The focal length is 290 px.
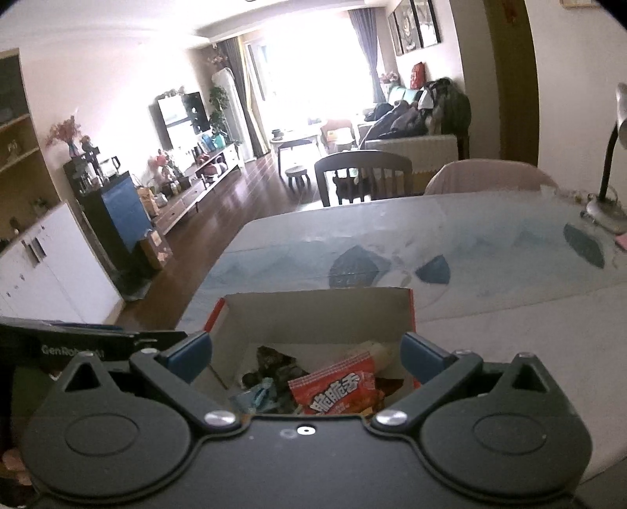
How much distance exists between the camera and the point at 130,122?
243.8 centimetres

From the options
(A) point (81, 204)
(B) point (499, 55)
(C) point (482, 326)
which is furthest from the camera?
(A) point (81, 204)

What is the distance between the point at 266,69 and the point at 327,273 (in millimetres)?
4909

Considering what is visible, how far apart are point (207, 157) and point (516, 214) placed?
12.521ft

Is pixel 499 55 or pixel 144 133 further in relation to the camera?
pixel 144 133

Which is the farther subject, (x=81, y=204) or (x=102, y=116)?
(x=102, y=116)

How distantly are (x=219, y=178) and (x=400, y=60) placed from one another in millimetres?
3134

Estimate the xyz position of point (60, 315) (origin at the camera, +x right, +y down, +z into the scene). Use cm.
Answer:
(-158.2, 30.0, 133.6)

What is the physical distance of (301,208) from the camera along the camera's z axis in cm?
278.8

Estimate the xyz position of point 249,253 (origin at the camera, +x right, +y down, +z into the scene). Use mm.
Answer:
(-152, -36, 726)

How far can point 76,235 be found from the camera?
1.541 metres

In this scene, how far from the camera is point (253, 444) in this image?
0.161 feet

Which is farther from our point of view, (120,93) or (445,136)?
(120,93)

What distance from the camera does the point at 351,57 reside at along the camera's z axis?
3777 millimetres

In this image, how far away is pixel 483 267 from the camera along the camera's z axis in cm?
49.9

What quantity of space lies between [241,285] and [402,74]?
14.224 ft

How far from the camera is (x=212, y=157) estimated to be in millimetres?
3605

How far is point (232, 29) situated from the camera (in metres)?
3.297

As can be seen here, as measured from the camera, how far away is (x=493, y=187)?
83.0 centimetres

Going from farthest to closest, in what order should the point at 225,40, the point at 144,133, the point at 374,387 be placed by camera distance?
the point at 225,40, the point at 144,133, the point at 374,387

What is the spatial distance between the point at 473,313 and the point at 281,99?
497.9 centimetres

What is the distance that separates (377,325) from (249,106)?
16.081ft

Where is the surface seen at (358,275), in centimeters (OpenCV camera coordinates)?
(9.6, 1.5, 56.7)
